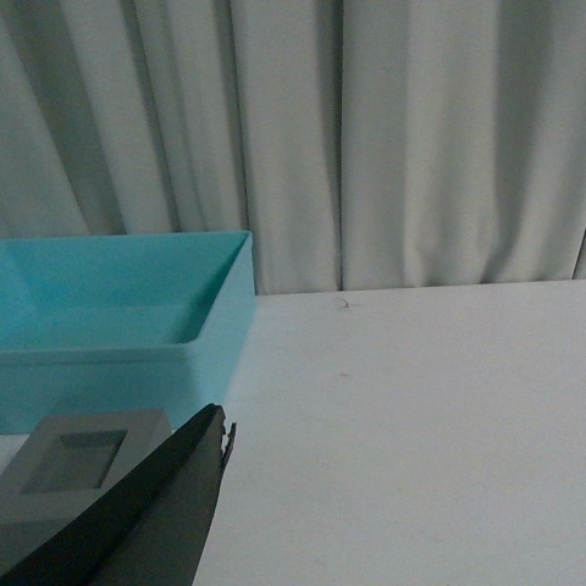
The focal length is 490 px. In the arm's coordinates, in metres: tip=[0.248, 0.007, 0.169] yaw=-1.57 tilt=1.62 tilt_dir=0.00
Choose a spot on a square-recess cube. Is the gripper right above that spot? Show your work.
Square-recess cube: at (75, 464)
Going straight down, the gripper lands: below the picture
Offset right in the picture ≈ -0.221 m
Offset up in the picture ≈ 0.172 m
Picture right, in the arm's axes = (cos(yaw), sin(yaw)) = (cos(-1.57), sin(-1.57)) = (0.001, -1.000)
Picture up, in the arm's axes = (-sin(yaw), cos(yaw)) = (1.000, 0.001)
Move = offset right * picture right + offset up * picture up = -0.221 * (0.001, -1.000) + 0.172 * (1.000, 0.001) = (0.172, 0.221) m
New position = tip + move = (0.248, 0.007) + (0.172, 0.221) = (0.420, 0.228) m
Length of the move = sqrt(0.172^2 + 0.221^2) = 0.280 m
Lined up (within 0.02 m)? 0.280 >= 0.02, so no
